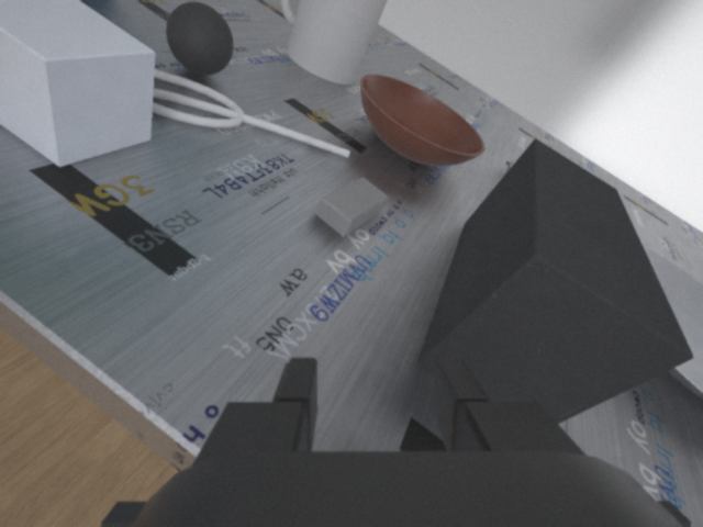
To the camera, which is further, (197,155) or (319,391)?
(197,155)

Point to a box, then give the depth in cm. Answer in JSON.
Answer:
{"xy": [554, 293], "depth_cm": 13.8}

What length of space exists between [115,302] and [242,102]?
0.21 meters

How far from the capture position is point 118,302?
0.476 ft

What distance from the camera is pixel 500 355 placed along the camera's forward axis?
16.3cm

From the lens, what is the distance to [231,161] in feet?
0.77

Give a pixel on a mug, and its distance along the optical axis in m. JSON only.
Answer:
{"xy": [332, 35], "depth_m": 0.376}

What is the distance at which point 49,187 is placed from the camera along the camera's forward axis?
0.550 feet

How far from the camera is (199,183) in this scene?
210mm

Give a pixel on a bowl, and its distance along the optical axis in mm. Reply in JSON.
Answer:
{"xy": [420, 121], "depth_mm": 404}

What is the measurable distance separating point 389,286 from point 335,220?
5.2 cm

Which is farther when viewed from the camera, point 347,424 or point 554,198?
point 554,198

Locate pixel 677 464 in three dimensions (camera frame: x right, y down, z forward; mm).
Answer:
(192, 119, 217)

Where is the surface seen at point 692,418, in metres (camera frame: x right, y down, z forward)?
(0.238, 0.108, 0.256)

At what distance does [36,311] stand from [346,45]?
369 mm

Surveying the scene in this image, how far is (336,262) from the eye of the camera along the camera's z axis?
0.698 ft

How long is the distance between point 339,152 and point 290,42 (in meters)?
0.20

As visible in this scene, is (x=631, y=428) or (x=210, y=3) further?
(x=210, y=3)

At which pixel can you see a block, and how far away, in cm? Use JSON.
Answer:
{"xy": [350, 205], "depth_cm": 23.2}

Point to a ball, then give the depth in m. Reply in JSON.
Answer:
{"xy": [199, 38], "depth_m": 0.262}

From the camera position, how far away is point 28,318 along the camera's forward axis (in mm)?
129

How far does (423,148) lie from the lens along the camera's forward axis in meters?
0.31
